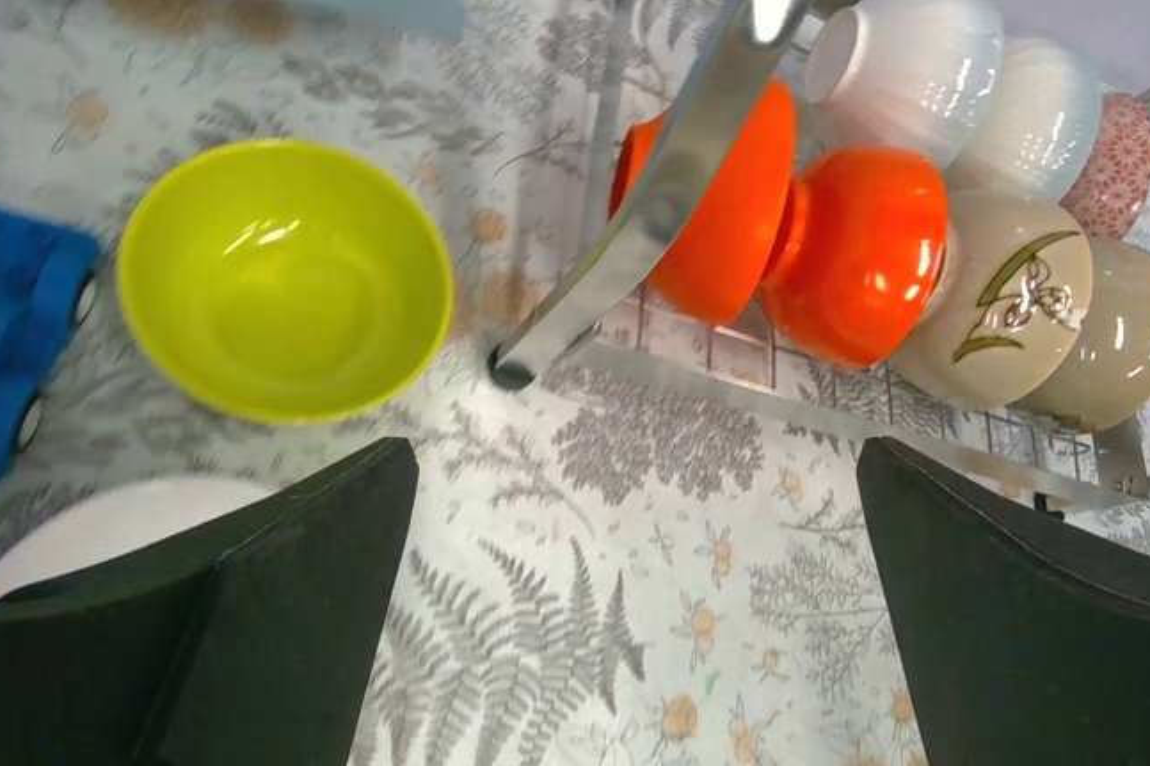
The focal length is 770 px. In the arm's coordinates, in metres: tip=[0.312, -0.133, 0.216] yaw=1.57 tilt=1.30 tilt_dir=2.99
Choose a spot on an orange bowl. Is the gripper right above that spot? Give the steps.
Orange bowl: at (861, 249)
Going straight down, the gripper lands at: (413, 556)
Gap right in the picture: about 0.149 m
Gap up in the picture: about 0.123 m
Picture right, in the arm's axes = (cos(yaw), sin(yaw)) = (cos(1.57), sin(1.57)) = (0.001, 1.000)
Picture up, in the arm's axes = (-sin(yaw), cos(yaw)) = (-1.000, 0.001)
Move = gap right * picture right + gap up * picture up = 0.149 * (0.001, 1.000) + 0.123 * (-1.000, 0.001) = (-0.123, 0.149) m
New position = tip + move = (0.312, -0.133) + (-0.123, 0.149) = (0.189, 0.016) m
Length of the move = sqrt((-0.123)^2 + 0.149^2) = 0.193 m
Lined up (within 0.02 m)? 0.193 >= 0.02, so no
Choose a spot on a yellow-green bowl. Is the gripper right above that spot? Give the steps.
Yellow-green bowl: at (285, 260)
Going straight down, the gripper lands at: (413, 556)
Gap right in the picture: about -0.069 m
Gap up in the picture: about 0.115 m
Picture right, in the arm's axes = (cos(yaw), sin(yaw)) = (cos(1.57), sin(1.57)) = (0.001, 1.000)
Picture up, in the arm's axes = (-sin(yaw), cos(yaw)) = (-1.000, 0.001)
Move = gap right * picture right + gap up * picture up = -0.069 * (0.001, 1.000) + 0.115 * (-1.000, 0.001) = (-0.115, -0.069) m
New position = tip + move = (0.312, -0.133) + (-0.115, -0.069) = (0.197, -0.202) m
Length of the move = sqrt((-0.115)^2 + (-0.069)^2) = 0.134 m
Lined up (within 0.02 m)? 0.134 >= 0.02, so no
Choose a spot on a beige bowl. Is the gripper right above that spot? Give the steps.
Beige bowl: at (985, 347)
Going straight down, the gripper lands at: (413, 556)
Gap right in the picture: about 0.224 m
Gap up in the picture: about 0.093 m
Picture right, in the arm's axes = (cos(yaw), sin(yaw)) = (cos(1.57), sin(1.57)) = (0.001, 1.000)
Picture up, in the arm's axes = (-sin(yaw), cos(yaw)) = (-1.000, 0.001)
Move = gap right * picture right + gap up * picture up = 0.224 * (0.001, 1.000) + 0.093 * (-1.000, 0.001) = (-0.093, 0.224) m
New position = tip + move = (0.312, -0.133) + (-0.093, 0.224) = (0.219, 0.091) m
Length of the move = sqrt((-0.093)^2 + 0.224^2) = 0.243 m
Lined up (within 0.02 m)? 0.243 >= 0.02, so no
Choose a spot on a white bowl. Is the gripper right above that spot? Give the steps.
White bowl: at (902, 64)
Going straight down, the gripper lands at: (413, 556)
Gap right in the picture: about 0.183 m
Gap up in the picture: about 0.232 m
Picture right, in the arm's axes = (cos(yaw), sin(yaw)) = (cos(1.57), sin(1.57)) = (0.001, 1.000)
Picture up, in the arm's axes = (-sin(yaw), cos(yaw)) = (-1.000, 0.001)
Move = gap right * picture right + gap up * picture up = 0.183 * (0.001, 1.000) + 0.232 * (-1.000, 0.001) = (-0.232, 0.183) m
New position = tip + move = (0.312, -0.133) + (-0.232, 0.183) = (0.080, 0.050) m
Length of the move = sqrt((-0.232)^2 + 0.183^2) = 0.295 m
Lined up (within 0.02 m)? 0.295 >= 0.02, so no
